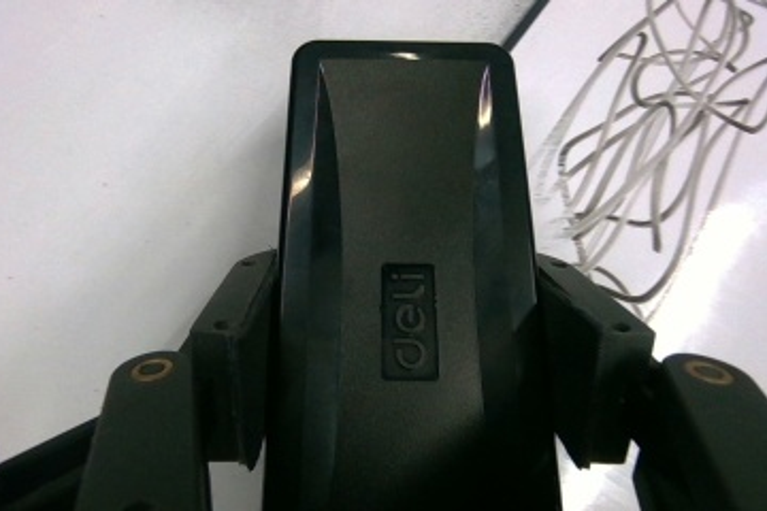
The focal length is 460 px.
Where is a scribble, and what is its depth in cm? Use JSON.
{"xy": [631, 175], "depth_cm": 12.3}
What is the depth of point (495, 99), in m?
0.086
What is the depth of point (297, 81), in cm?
8.7
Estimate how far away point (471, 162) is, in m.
0.083
